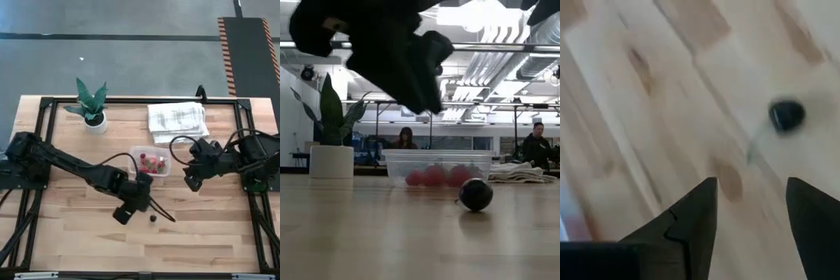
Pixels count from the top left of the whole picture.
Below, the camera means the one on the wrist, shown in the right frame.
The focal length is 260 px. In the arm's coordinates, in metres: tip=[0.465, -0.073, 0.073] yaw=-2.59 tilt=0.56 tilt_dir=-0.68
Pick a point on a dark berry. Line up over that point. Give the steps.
Dark berry: at (786, 114)
Going straight down, the gripper lands at: (771, 191)
Error right in the image ≈ 0.013 m
Error up in the image ≈ 0.055 m
Image right, in the arm's axes = (cos(yaw), sin(yaw)) = (cos(-2.59), sin(-2.59)) = (-0.852, -0.524)
Image up, in the arm's axes = (-sin(yaw), cos(yaw)) = (0.524, -0.852)
Move = error right × image right + error up × image up = 0.013 × (-0.852, -0.524) + 0.055 × (0.524, -0.852) = (0.018, -0.054) m
Target = tip + move = (0.465, -0.073) + (0.018, -0.054) = (0.483, -0.127) m
Length of the move = √(0.018² + (-0.054)²) = 0.057 m
Lined up before moving (within 0.02 m)? 0.057 ≥ 0.02, so no
